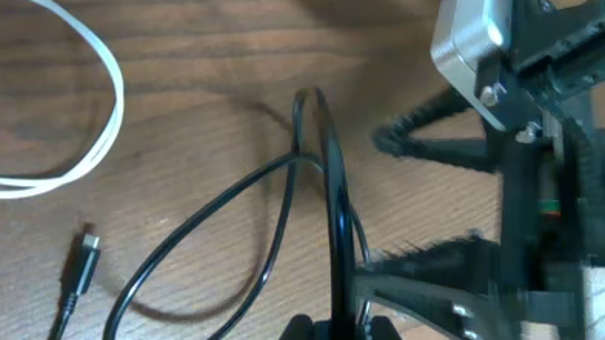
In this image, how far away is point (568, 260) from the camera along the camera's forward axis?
0.532 ft

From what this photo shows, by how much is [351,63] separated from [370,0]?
4.9 cm

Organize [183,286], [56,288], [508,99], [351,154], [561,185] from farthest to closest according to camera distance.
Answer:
[351,154] > [183,286] > [56,288] > [561,185] > [508,99]

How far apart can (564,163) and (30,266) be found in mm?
230

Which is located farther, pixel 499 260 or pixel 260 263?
pixel 260 263

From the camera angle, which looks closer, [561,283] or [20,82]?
[561,283]

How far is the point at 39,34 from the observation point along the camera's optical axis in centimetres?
24.6

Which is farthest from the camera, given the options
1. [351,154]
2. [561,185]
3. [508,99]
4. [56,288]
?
[351,154]

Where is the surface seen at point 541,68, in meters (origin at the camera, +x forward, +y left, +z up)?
(0.146, -0.073, 0.031)

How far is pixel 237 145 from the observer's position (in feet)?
0.92

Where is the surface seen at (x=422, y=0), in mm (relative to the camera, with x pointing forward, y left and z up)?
(352, -87, 121)

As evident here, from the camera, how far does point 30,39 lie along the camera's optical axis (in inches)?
9.63

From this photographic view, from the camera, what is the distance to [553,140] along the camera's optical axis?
18.1cm

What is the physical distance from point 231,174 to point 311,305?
8.8 centimetres

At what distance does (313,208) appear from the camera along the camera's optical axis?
0.30 metres

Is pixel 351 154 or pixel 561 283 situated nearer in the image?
pixel 561 283

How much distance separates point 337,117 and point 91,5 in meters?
0.15

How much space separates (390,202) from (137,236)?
0.15 metres

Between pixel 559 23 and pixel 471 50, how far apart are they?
1.10 inches

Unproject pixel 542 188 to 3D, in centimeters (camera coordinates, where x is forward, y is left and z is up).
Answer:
(17.4, -8.7, -0.7)

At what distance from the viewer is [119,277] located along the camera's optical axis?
24.9 cm

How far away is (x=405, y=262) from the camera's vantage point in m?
0.19

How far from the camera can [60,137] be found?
245mm
